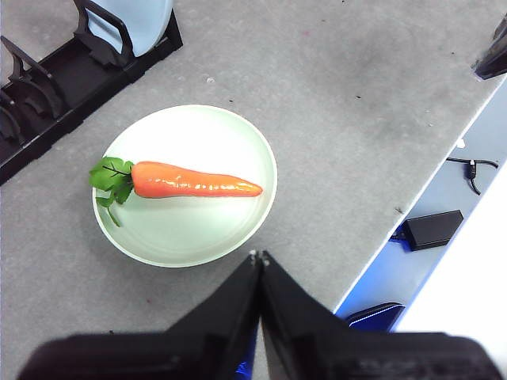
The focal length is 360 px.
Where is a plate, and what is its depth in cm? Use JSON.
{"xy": [175, 231], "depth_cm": 39.7}
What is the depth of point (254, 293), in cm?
10.5
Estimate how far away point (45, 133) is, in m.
0.438
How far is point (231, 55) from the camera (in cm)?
51.0
